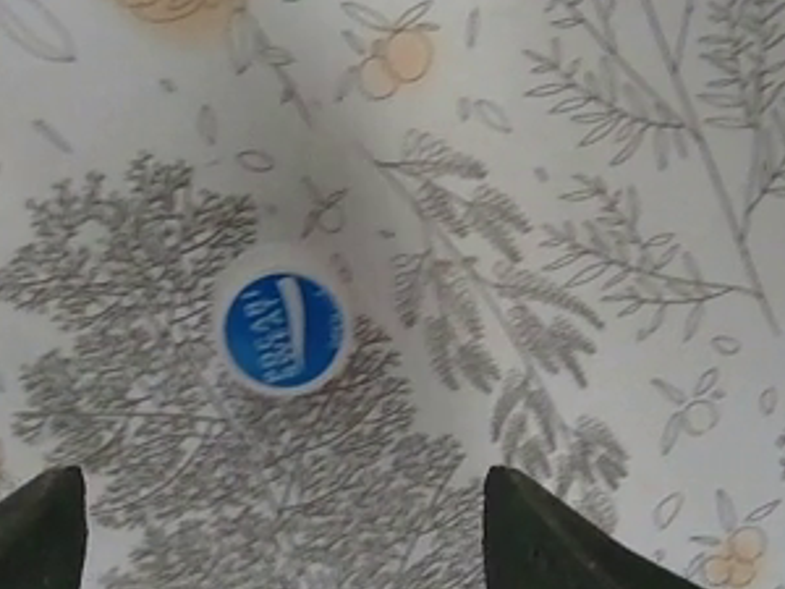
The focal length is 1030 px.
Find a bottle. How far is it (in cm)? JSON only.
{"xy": [281, 302], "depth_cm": 20.9}
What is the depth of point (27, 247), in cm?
21.9
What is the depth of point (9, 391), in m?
0.229
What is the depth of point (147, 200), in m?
0.216
